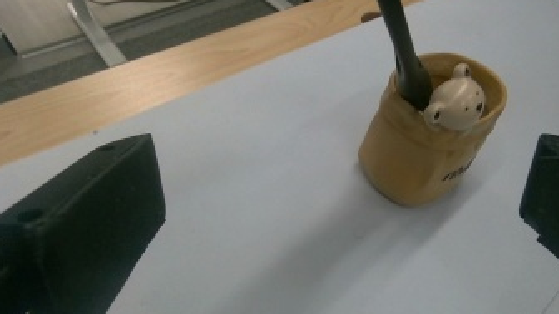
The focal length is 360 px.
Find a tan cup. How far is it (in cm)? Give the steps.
Location: (416, 158)
Endpoints: (381, 102), (476, 153)
Size in pixels = √((476 - 381)² + (153 - 102)²) = 108 px
True size ≈ 6.9 cm
Distance from the camera = focal length × true size / size in pixels = 360 × 6.9 / 108 = 23.0 cm
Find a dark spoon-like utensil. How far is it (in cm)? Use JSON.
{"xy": [413, 75], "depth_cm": 18.8}
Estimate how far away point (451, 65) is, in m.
0.249
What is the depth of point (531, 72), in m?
0.379
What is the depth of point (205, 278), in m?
0.214
